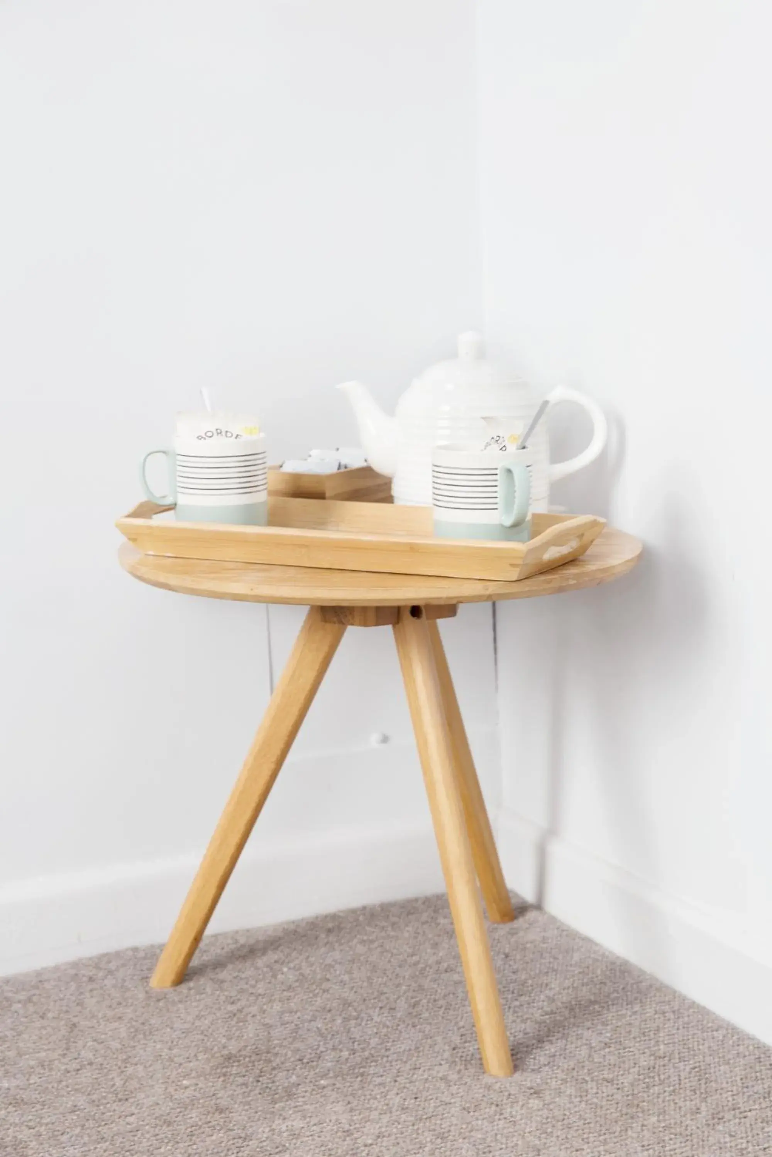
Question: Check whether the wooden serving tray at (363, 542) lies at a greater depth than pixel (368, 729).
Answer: No

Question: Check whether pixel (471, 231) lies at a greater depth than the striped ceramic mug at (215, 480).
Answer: Yes

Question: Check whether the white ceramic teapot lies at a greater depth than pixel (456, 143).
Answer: No

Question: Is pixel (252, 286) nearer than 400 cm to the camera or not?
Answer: Yes

